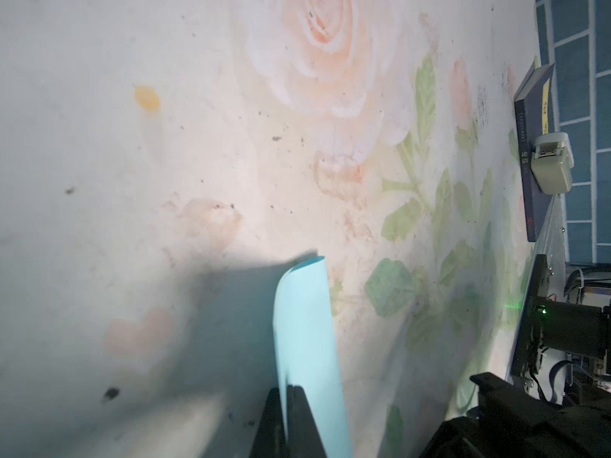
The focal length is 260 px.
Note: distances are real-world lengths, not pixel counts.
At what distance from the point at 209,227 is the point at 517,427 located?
187 mm

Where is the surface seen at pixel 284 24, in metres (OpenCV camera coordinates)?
(-0.008, -0.070, 0.098)

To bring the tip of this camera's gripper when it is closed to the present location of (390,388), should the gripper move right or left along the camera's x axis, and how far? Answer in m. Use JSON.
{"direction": "right", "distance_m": 0.056}

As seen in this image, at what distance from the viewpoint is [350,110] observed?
0.124 meters

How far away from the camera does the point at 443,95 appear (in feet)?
0.624

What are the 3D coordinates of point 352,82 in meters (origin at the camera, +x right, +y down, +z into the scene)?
(0.021, -0.063, 0.124)

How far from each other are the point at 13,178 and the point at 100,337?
3.8 centimetres

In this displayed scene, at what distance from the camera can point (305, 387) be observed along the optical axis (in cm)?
10.1

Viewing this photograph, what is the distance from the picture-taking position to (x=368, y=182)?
0.133 meters

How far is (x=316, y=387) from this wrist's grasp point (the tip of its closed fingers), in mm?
20

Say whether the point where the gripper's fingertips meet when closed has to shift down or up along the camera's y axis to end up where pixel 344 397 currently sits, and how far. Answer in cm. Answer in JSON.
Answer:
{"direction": "down", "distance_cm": 1.9}

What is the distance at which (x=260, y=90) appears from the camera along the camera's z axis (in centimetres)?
9.1

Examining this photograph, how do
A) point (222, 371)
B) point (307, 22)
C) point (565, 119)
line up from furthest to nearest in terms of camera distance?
1. point (565, 119)
2. point (307, 22)
3. point (222, 371)

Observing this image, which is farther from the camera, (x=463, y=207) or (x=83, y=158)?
(x=463, y=207)

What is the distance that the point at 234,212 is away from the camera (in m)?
0.083

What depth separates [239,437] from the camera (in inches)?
3.23

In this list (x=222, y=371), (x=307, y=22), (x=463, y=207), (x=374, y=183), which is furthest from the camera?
(x=463, y=207)

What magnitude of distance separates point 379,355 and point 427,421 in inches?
3.45

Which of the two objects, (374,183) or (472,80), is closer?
(374,183)

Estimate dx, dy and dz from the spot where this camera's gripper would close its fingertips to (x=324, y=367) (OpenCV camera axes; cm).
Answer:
(1.5, 0.1, 1.9)

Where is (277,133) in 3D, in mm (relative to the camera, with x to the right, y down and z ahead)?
(-11, -33, 96)

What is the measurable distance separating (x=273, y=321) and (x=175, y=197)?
0.051 meters

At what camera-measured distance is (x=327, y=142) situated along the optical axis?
11.3 centimetres

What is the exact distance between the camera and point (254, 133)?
0.293ft

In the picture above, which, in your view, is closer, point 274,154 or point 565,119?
point 274,154

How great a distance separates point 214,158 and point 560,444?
202 mm

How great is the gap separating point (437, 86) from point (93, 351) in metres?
0.219
